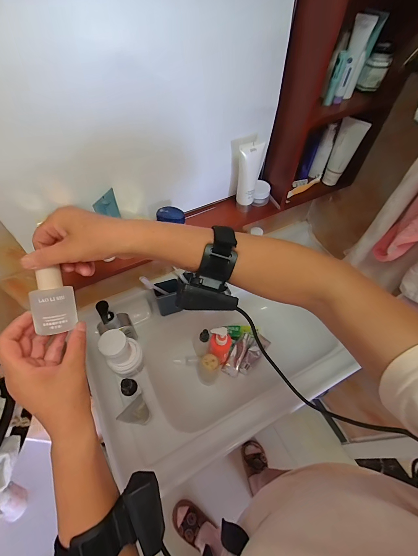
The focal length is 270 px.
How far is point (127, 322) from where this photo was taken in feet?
2.260

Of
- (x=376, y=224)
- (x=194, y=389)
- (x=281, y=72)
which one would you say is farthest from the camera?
(x=194, y=389)

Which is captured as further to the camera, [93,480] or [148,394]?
[148,394]

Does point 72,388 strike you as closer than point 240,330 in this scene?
Yes

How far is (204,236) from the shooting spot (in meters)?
0.285

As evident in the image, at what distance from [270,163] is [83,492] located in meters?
0.659

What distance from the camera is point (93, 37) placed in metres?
0.349

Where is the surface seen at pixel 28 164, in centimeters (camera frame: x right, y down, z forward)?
(-27.4, -17.3, 40.7)

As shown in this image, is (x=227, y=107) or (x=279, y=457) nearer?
(x=227, y=107)

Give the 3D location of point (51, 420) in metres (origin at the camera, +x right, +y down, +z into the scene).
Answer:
(-0.152, 0.138, 0.259)

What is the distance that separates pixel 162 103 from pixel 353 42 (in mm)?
347

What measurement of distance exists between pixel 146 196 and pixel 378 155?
1.843 ft

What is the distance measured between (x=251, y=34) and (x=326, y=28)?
112 millimetres

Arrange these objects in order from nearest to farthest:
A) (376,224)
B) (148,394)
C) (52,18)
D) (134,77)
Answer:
(52,18), (134,77), (376,224), (148,394)

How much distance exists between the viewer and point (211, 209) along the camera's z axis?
65.0cm

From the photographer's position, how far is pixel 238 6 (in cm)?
39.8

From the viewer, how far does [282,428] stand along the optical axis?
1.269 m

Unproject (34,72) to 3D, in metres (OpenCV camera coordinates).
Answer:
(-0.223, -0.263, 0.343)

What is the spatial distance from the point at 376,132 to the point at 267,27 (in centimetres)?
39.2

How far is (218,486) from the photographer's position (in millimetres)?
1155

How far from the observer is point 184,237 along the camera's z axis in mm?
282

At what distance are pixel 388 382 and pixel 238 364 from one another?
2.112 feet

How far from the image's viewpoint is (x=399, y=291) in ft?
1.810
